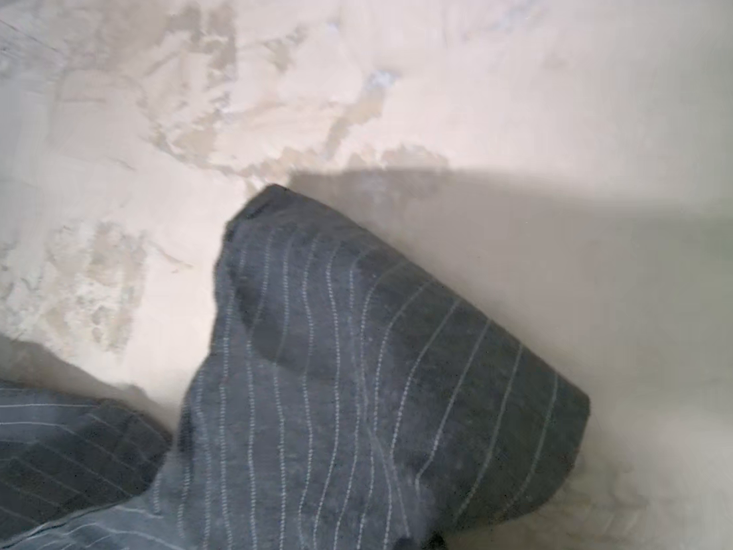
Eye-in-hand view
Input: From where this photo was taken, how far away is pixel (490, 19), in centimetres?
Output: Roughly 20.2 centimetres from the viewpoint.
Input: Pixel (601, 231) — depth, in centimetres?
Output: Roughly 16.0 centimetres.
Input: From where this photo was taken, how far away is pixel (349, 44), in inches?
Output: About 9.8 inches.
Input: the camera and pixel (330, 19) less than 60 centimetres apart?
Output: yes
